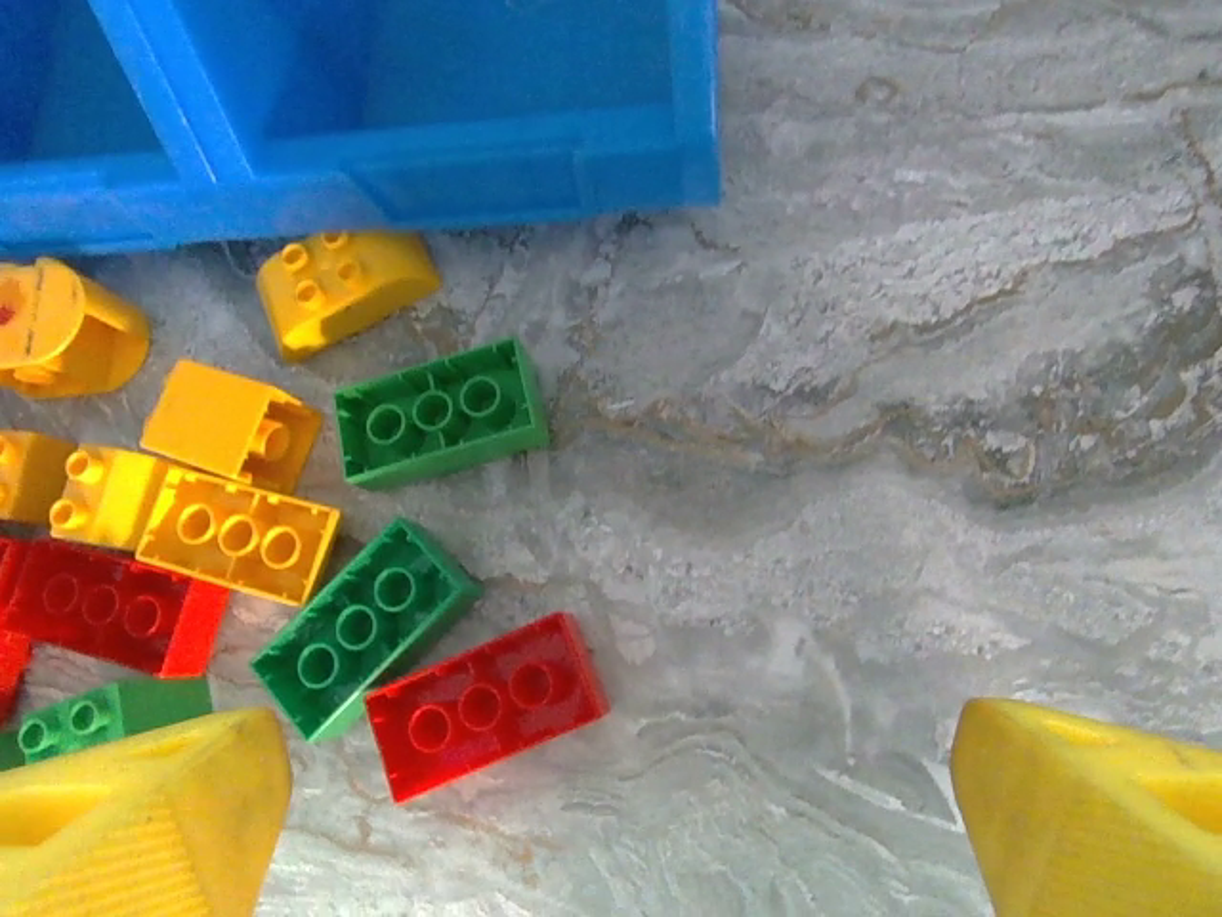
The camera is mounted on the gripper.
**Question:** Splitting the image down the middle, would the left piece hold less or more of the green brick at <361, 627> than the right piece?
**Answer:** more

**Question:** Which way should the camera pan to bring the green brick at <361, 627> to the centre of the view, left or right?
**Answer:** left

